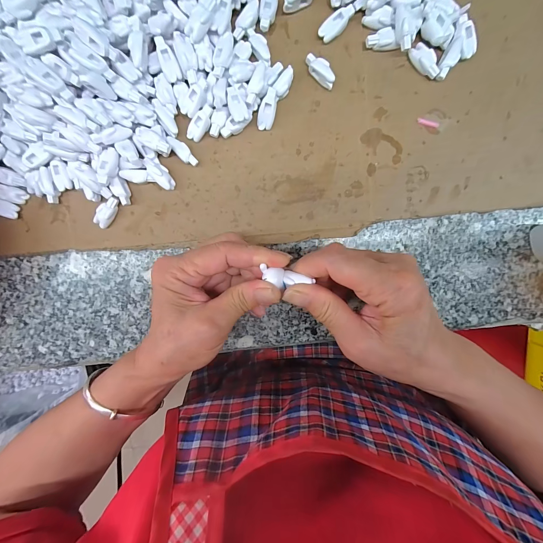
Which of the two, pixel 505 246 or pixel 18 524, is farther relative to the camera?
pixel 505 246

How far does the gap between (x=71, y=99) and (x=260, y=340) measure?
23.6cm

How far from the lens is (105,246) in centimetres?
23.0

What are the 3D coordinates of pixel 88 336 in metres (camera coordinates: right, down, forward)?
(-0.170, 0.061, 0.242)

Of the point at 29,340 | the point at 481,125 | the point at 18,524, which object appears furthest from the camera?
the point at 29,340

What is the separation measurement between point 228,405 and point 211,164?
19.2cm

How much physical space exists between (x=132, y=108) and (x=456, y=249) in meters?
0.293

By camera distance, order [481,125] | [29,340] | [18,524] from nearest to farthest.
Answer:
[18,524] < [481,125] < [29,340]

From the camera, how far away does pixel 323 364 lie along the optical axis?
0.261m

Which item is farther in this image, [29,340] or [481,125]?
[29,340]

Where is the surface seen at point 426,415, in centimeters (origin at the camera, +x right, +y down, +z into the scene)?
(11.4, 10.6, 19.2)

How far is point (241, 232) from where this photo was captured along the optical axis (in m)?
0.228

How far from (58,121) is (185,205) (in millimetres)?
106

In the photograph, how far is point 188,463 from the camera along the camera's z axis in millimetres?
154

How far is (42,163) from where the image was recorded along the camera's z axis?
209 mm

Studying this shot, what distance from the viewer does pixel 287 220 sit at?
0.747 ft

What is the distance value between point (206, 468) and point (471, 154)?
30.5 centimetres

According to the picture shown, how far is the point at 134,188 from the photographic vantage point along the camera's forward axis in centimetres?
22.3

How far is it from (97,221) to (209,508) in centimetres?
22.0

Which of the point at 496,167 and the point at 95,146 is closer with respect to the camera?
the point at 95,146

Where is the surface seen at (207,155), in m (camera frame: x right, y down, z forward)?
(-0.054, -0.098, 0.220)

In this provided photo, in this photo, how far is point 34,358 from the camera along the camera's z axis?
244 millimetres

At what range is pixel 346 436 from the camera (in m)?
0.144
